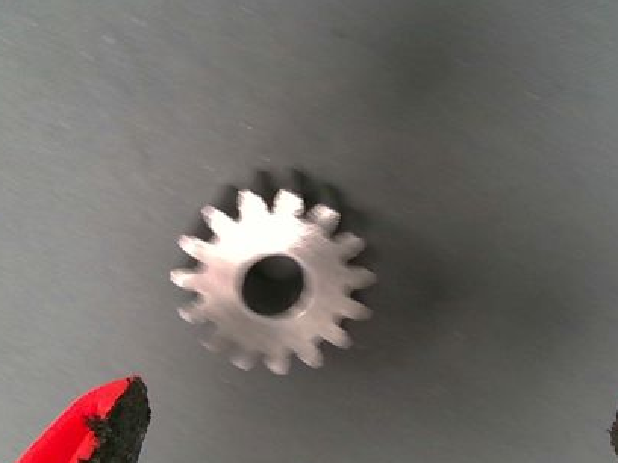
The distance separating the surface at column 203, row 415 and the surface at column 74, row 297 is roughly five centimetres.
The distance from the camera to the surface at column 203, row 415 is sixteen centimetres.
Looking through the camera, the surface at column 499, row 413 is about sixteen centimetres away.
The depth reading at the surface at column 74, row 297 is fifteen centimetres.
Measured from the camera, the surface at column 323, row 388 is sixteen centimetres away.
